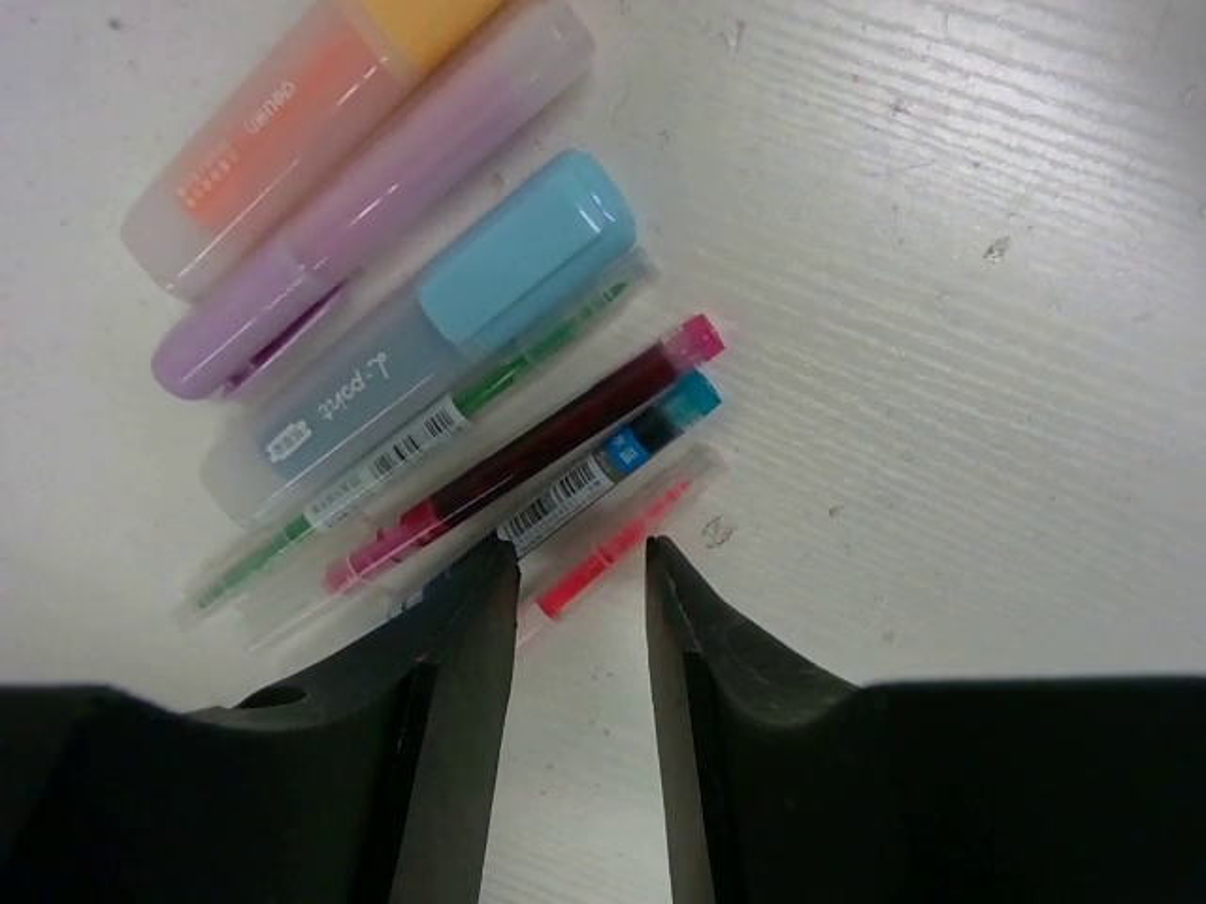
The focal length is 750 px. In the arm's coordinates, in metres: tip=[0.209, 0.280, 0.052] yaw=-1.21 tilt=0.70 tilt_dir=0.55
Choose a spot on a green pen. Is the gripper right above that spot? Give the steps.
Green pen: pixel (428, 434)
Going straight down, the gripper lands at: (599, 522)
Offset right in the image: about -0.037 m
Offset up in the image: about 0.021 m
Image right, in the arm's axes = (cos(yaw), sin(yaw)) = (cos(-1.21), sin(-1.21)) = (0.353, -0.936)
Image up, in the arm's axes = (-sin(yaw), cos(yaw)) = (0.936, 0.353)
Move = offset right * image right + offset up * image up = -0.037 * (0.353, -0.936) + 0.021 * (0.936, 0.353) = (0.007, 0.042) m
Goal = tip + move = (0.209, 0.280) + (0.007, 0.042) = (0.216, 0.322) m
Distance to move = sqrt(0.007^2 + 0.042^2) = 0.043 m
Lined up (within 0.02 m)? 0.043 >= 0.02, so no
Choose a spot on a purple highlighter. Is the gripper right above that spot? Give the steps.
Purple highlighter: pixel (534, 51)
Going straight down, the gripper lands at: (599, 522)
Offset right in the image: about -0.006 m
Offset up in the image: about 0.093 m
Image right, in the arm's axes = (cos(yaw), sin(yaw)) = (cos(-1.21), sin(-1.21)) = (0.353, -0.936)
Image up, in the arm's axes = (-sin(yaw), cos(yaw)) = (0.936, 0.353)
Move = offset right * image right + offset up * image up = -0.006 * (0.353, -0.936) + 0.093 * (0.936, 0.353) = (0.085, 0.038) m
Goal = tip + move = (0.209, 0.280) + (0.085, 0.038) = (0.294, 0.318) m
Distance to move = sqrt(0.085^2 + 0.038^2) = 0.093 m
Lined up (within 0.02 m)? 0.093 >= 0.02, so no
